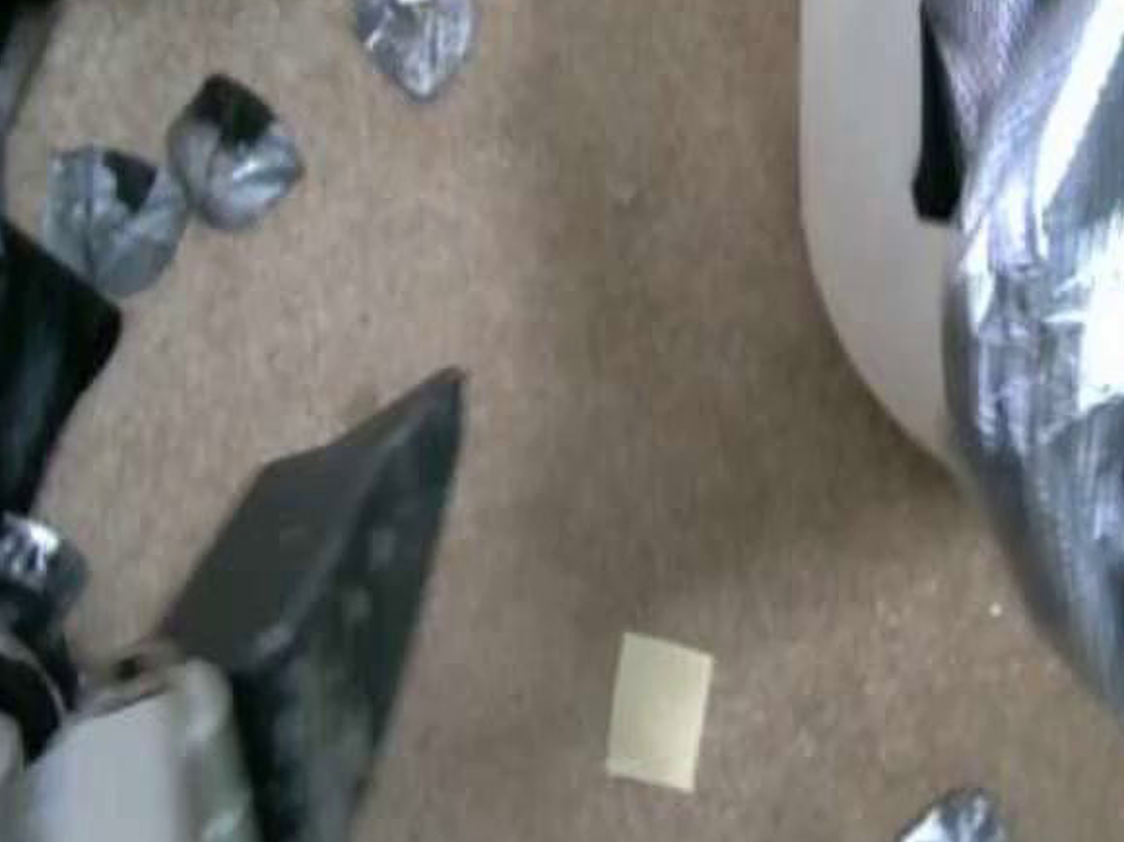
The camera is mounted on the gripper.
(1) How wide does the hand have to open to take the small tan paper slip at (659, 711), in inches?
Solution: 1.4 in.
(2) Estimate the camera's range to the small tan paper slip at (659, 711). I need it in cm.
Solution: 35.5 cm.
